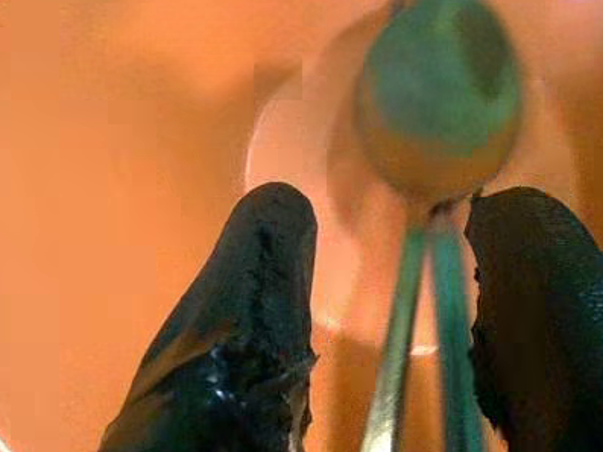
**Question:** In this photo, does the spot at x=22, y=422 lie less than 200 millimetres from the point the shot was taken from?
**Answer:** yes

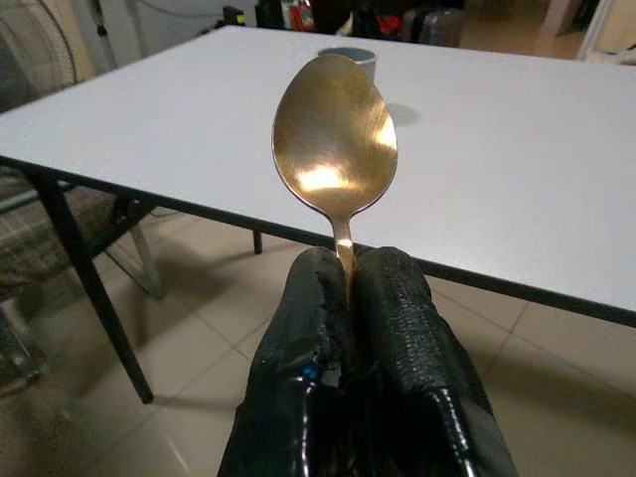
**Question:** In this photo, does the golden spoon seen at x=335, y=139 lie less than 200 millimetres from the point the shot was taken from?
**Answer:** yes

